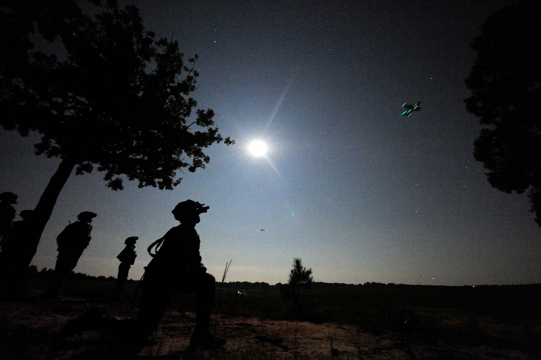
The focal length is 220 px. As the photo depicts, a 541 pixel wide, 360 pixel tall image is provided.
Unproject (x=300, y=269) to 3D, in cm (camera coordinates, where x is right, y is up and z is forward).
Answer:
(261, -782, 1900)

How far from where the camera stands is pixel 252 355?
2.87 metres

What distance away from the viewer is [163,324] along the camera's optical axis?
4844mm

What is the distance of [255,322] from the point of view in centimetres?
623

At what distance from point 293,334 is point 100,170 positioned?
30.9 ft

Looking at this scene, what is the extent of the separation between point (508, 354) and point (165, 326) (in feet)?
22.8

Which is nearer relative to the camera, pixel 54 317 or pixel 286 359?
pixel 286 359

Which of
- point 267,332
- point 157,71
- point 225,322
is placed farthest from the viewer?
point 157,71

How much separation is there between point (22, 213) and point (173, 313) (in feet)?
17.9

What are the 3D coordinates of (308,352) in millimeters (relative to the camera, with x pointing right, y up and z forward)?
(629, -2816, 3549)

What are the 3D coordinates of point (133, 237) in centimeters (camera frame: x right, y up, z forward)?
(-562, -238, 890)

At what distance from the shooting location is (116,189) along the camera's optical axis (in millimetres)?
9000

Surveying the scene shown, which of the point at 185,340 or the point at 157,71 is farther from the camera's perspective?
the point at 157,71

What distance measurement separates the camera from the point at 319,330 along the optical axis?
5.51 m

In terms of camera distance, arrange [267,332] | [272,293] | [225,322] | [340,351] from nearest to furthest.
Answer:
[340,351] → [267,332] → [225,322] → [272,293]

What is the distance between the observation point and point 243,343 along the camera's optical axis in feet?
12.1

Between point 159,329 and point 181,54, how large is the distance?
1027cm

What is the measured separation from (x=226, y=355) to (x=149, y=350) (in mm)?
975

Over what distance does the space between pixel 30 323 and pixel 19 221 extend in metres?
5.13

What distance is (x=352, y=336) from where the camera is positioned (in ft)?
16.3

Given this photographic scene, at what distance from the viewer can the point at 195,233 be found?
10.9 feet

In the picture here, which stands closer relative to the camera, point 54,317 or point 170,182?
point 54,317

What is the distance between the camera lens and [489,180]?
11414 millimetres
